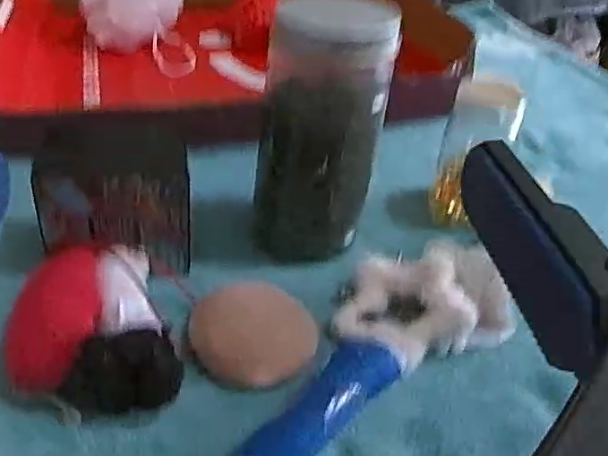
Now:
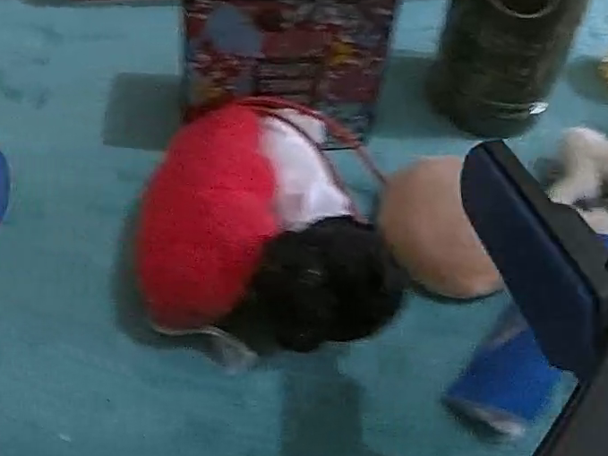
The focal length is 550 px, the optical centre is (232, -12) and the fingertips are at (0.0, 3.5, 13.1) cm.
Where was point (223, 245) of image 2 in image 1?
[52, 339]
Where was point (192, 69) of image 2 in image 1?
[45, 221]
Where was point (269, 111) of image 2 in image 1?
[102, 251]
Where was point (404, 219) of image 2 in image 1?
[204, 330]
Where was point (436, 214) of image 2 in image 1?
[231, 327]
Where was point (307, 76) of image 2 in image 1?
[130, 226]
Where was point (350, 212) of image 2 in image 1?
[156, 322]
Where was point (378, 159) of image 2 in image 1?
[193, 285]
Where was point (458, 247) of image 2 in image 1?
[246, 351]
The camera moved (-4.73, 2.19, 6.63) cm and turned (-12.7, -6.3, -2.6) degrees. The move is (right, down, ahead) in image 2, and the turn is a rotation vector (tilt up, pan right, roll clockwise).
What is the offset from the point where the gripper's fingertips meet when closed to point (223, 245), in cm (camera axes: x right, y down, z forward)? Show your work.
Same point in image 1: (52, 339)
Lens distortion: too large to triangulate
Estimated depth ≈ 12.3 cm
Right of the camera ≈ -0.2 cm
Down from the camera ≈ 6.2 cm
Offset = (right, down, depth) − fingertips = (-0.2, 6.2, 12.3) − (0.0, 3.5, 13.1) = (-0.2, 2.7, -0.8) cm
Between the fingers? no
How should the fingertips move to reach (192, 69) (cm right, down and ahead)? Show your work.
Same point in image 1: (45, 221)
Lens distortion: too large to triangulate
Estimated depth ≈ 17.2 cm
Right of the camera = (x − centre x) × depth ÷ focal length = (192 − 232) × 17.2 ÷ 550 = -1.3 cm
Down from the camera = (y − centre y) × depth ÷ focal length = (69 − (-12)) × 17.2 ÷ 550 = 2.5 cm
Offset = (right, down, depth) − fingertips = (-1.3, 2.5, 17.2) − (0.0, 3.5, 13.1) = (-1.3, -1.0, 4.1) cm
Between the fingers? no
